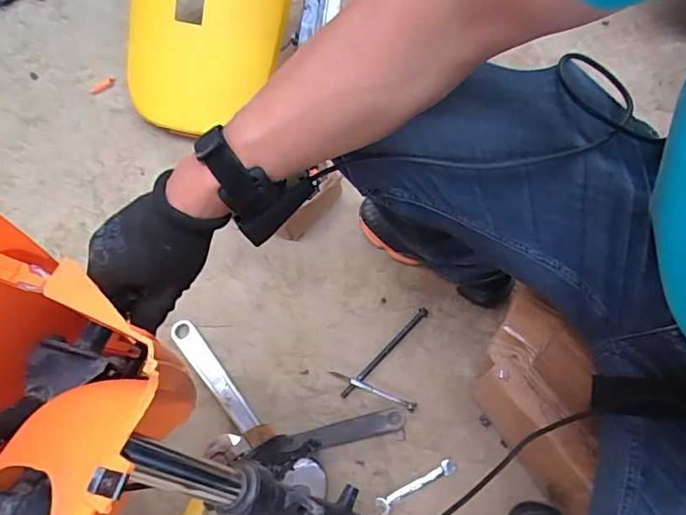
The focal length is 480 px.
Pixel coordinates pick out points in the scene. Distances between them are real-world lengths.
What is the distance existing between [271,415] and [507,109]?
556 millimetres

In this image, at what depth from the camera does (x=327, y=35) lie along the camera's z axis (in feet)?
1.015

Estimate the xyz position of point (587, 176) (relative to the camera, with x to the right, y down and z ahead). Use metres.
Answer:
(0.198, -0.065, 0.382)

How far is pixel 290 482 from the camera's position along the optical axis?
0.669 meters

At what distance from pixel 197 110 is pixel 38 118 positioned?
1.241 feet

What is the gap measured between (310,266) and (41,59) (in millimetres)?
726

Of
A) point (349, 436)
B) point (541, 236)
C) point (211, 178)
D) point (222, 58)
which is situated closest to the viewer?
point (211, 178)

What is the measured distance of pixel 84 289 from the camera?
0.236 m

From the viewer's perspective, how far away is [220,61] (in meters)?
1.099

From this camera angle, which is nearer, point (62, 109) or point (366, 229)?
point (366, 229)

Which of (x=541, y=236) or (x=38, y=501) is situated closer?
(x=38, y=501)

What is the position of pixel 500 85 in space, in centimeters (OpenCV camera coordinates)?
(12.8, -13.9, 38.4)

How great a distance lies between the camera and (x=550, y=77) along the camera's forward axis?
1.274 feet

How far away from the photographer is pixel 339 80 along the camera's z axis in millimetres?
307

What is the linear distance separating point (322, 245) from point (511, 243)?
42.6 centimetres

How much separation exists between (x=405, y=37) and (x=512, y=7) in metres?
0.066

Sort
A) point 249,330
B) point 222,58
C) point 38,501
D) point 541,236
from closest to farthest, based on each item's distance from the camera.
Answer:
point 38,501 < point 541,236 < point 249,330 < point 222,58

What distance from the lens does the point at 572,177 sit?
15.12 inches

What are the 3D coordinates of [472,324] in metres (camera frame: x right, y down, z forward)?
(0.207, 0.107, 0.754)

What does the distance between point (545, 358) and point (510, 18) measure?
365 mm

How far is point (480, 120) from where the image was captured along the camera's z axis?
1.227 feet

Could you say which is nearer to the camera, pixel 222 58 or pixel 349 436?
pixel 349 436

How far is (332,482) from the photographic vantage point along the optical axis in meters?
0.688
